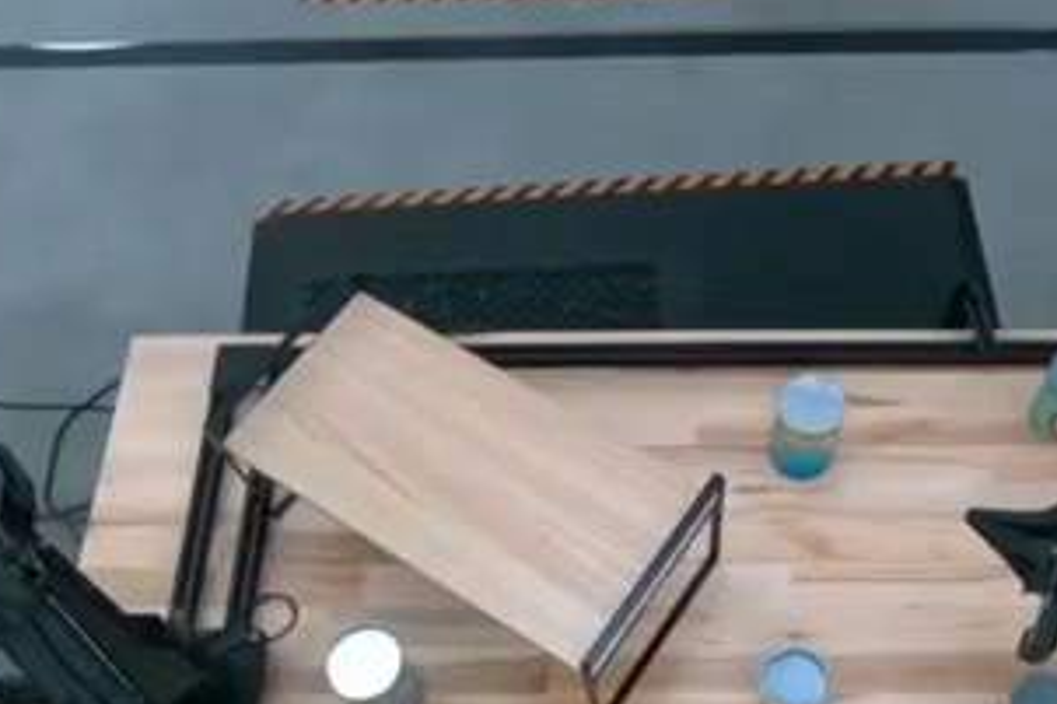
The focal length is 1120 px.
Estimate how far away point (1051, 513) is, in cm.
89.2
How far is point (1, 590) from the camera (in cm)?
65.7
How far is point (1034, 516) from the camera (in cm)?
90.0
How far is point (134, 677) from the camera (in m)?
0.882
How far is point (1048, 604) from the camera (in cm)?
85.3
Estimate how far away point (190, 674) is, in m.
0.909
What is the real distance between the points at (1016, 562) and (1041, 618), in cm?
7.4
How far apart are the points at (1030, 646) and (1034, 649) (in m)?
0.006
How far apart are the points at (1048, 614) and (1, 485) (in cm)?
72.6
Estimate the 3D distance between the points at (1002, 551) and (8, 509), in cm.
71.6
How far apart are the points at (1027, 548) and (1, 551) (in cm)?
71.7
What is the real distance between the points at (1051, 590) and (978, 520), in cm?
8.0
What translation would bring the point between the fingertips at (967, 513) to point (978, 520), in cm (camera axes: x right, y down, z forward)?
0.6, 0.6, -1.0
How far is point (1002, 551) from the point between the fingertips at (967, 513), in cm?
4.2
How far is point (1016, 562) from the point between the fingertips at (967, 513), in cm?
5.6
